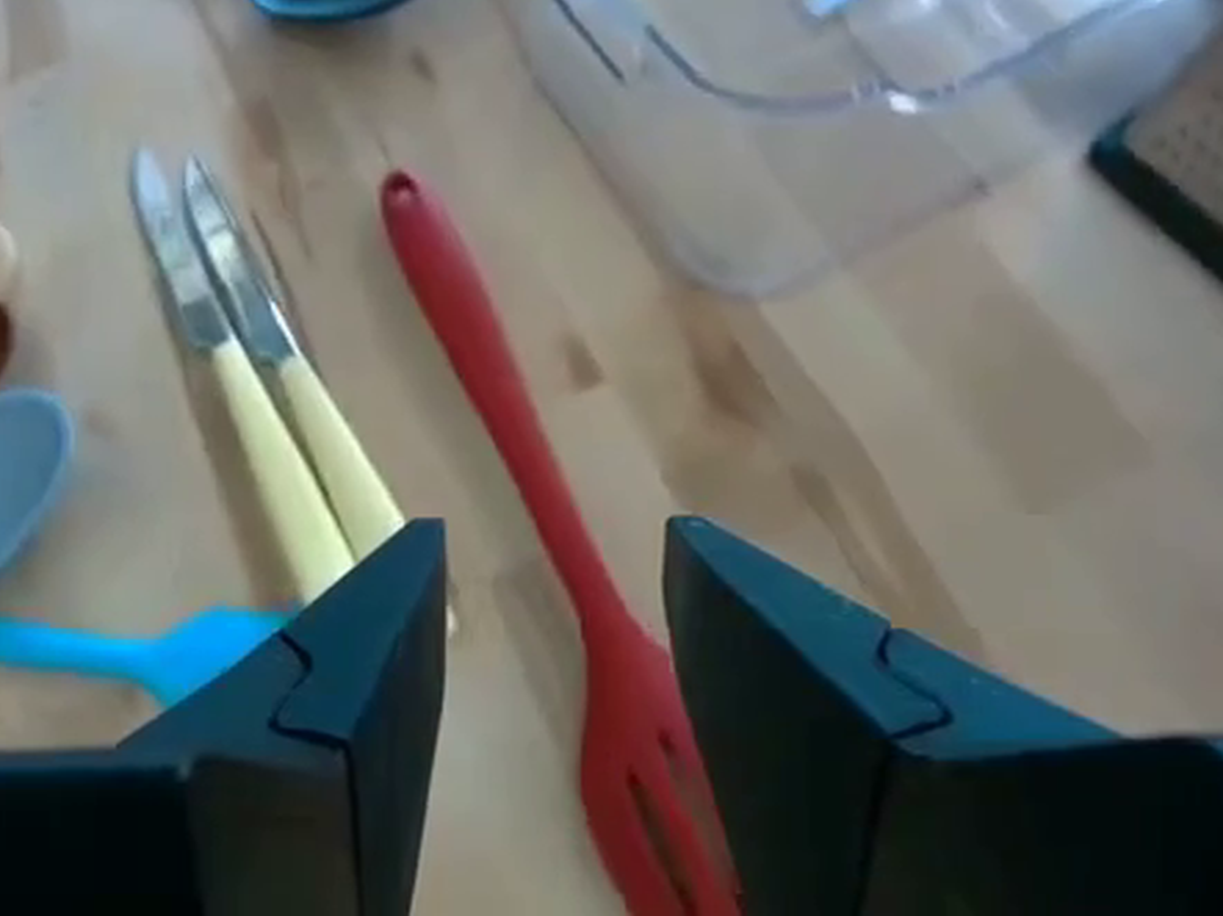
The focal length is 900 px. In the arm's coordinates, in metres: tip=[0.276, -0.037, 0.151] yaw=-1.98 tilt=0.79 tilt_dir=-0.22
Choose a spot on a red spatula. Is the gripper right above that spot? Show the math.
Red spatula: at (643, 781)
Where the gripper would land: (630, 701)
Offset right in the picture ≈ 0.002 m
Offset up in the picture ≈ -0.020 m
Picture right, in the arm's axes = (cos(yaw), sin(yaw)) = (cos(-1.98), sin(-1.98)) = (-0.398, -0.917)
Picture up, in the arm's axes = (-sin(yaw), cos(yaw)) = (0.917, -0.398)
Move = offset right × picture right + offset up × picture up = 0.002 × (-0.398, -0.917) + (-0.020) × (0.917, -0.398) = (-0.019, 0.006) m
Target = tip + move = (0.276, -0.037) + (-0.019, 0.006) = (0.257, -0.031) m
Length of the move = √((-0.019)² + 0.006²) = 0.01992 m
Lined up (within 0.02 m)? 0.01992 < 0.02, so yes
